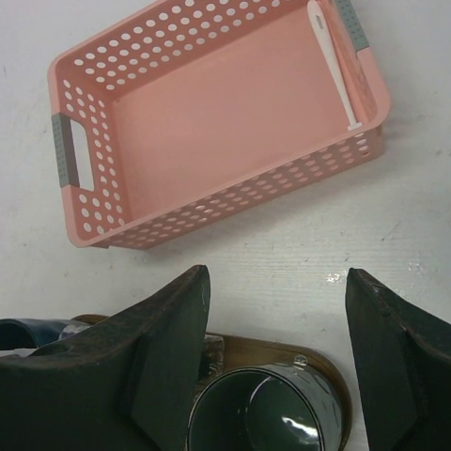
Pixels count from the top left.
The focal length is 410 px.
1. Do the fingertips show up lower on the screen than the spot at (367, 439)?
no
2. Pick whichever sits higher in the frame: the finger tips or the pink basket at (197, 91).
the pink basket at (197, 91)
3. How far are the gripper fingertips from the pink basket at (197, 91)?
35.7 cm
